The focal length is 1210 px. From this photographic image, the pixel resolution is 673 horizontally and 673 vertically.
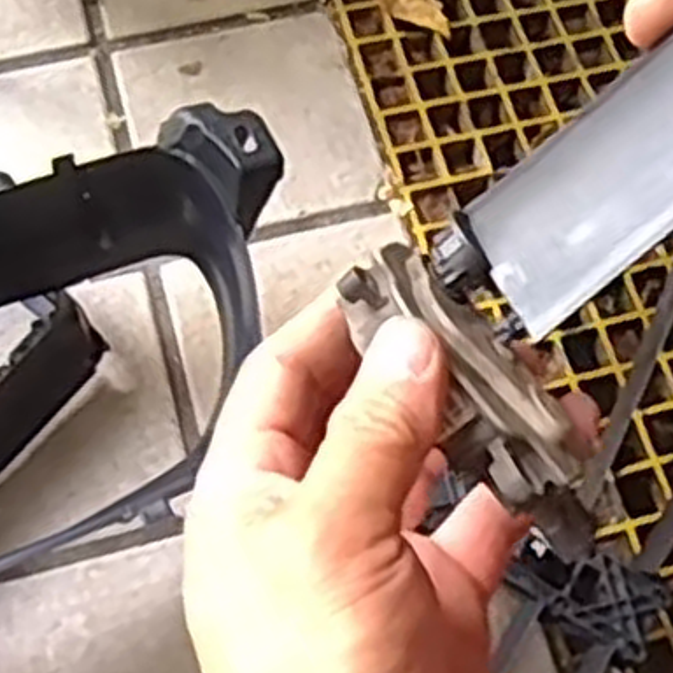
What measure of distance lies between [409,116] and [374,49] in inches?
2.99

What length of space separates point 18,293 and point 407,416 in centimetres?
60.6

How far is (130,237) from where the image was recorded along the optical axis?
32.46 inches

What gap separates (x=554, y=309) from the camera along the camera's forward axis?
30.8 centimetres

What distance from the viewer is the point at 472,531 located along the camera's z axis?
0.354 m

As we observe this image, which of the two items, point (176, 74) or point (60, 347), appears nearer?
point (60, 347)

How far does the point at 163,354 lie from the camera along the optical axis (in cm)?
95.0

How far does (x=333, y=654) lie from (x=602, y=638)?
0.552m

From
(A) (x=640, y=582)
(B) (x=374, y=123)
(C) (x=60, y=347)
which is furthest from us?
(B) (x=374, y=123)

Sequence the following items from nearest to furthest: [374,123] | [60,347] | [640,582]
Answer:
1. [640,582]
2. [60,347]
3. [374,123]

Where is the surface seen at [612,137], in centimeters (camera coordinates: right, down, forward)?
(7.2, -5.2, 31.3)

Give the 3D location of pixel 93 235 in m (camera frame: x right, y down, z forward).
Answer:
(-0.166, -0.069, 0.823)

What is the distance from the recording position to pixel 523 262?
0.317 m

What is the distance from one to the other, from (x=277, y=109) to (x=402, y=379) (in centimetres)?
76.3

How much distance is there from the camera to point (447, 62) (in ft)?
3.532

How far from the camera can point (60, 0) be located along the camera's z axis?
1074mm

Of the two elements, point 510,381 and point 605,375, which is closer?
point 510,381

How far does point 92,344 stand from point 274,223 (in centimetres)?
18.3

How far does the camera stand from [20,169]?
39.02 inches

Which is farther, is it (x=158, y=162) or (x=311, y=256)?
(x=311, y=256)

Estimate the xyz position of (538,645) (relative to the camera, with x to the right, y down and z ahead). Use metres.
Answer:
(0.141, 0.213, 0.875)

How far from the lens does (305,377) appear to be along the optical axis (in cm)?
34.7

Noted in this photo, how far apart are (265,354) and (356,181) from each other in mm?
683
